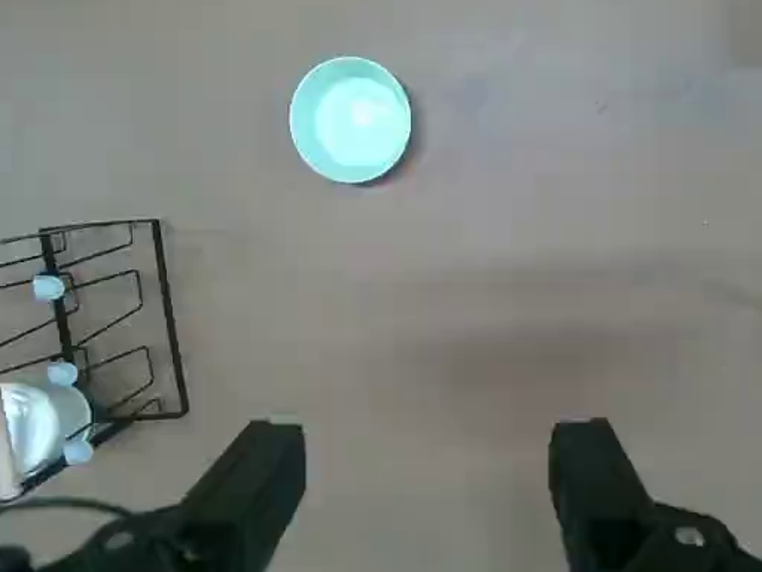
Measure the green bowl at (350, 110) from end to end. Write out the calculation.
Actual size ≈ 12.1 cm
Opposite edges: (349, 57), (349, 182)
Size in the image = 182 - 57 = 125 px
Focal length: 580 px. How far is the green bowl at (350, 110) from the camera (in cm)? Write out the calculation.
Distance from the camera = focal length * actual size / size in the image = 580 * 12.1 / 125 = 56.1 cm
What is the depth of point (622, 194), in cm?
59.7
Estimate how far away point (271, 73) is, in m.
0.596
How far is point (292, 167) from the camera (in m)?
0.611
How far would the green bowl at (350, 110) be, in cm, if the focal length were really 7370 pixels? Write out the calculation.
Distance from the camera = focal length * actual size / size in the image = 7370 * 12.1 / 125 = 713.4 cm
